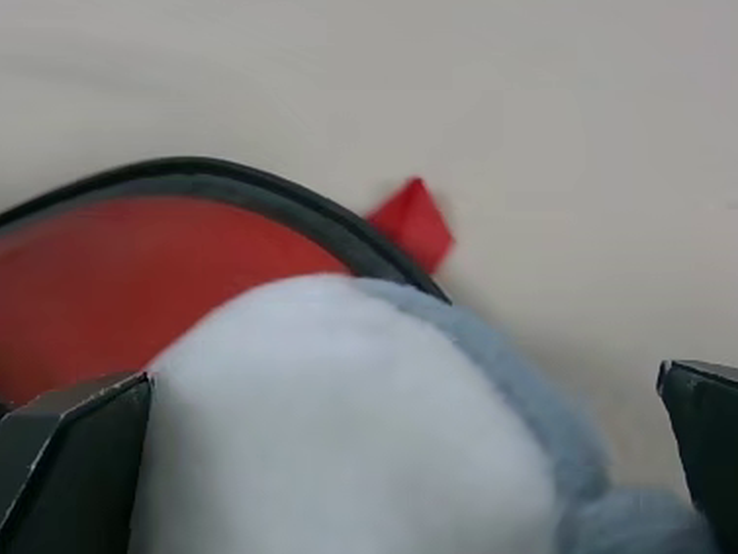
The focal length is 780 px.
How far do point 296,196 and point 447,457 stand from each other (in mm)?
123

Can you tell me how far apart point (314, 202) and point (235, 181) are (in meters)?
0.023

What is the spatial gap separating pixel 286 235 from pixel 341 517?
112 mm

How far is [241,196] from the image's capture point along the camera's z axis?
202 mm

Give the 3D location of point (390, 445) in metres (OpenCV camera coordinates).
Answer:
(0.002, 0.020, 0.090)

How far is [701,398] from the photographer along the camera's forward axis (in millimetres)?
91

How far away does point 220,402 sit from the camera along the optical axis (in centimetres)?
9.5

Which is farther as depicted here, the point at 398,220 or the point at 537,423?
the point at 398,220

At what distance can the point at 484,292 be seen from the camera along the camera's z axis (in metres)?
0.195

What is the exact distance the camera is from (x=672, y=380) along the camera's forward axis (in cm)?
9.8

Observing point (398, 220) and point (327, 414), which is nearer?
point (327, 414)

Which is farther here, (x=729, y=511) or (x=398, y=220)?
(x=398, y=220)

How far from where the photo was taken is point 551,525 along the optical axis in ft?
0.286

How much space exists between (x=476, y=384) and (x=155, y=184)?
0.138 metres

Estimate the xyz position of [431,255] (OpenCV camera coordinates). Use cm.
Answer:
(1.5, -0.5, 19.7)

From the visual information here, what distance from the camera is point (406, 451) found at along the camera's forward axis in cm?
8.9

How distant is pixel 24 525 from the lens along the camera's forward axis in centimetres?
6.2

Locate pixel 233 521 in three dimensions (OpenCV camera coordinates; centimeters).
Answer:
(-1.6, 2.8, 8.8)

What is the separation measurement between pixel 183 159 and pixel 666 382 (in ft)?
0.492

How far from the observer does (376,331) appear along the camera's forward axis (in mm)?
101

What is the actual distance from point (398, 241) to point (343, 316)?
3.77 inches
